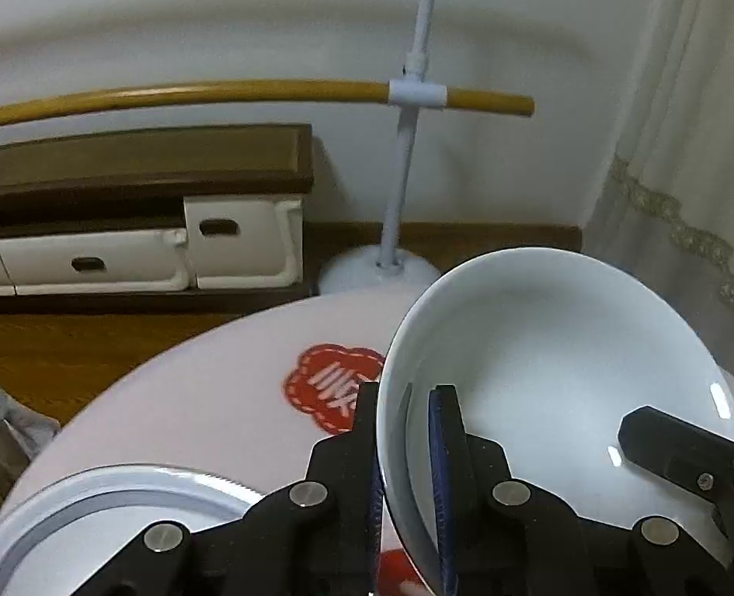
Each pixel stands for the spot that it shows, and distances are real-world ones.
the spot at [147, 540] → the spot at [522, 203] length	1.645 meters
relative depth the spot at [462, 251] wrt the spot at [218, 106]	0.336 meters
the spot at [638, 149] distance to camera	1.127 meters
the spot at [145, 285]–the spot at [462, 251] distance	0.988 meters
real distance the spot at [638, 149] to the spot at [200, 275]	1.220 meters
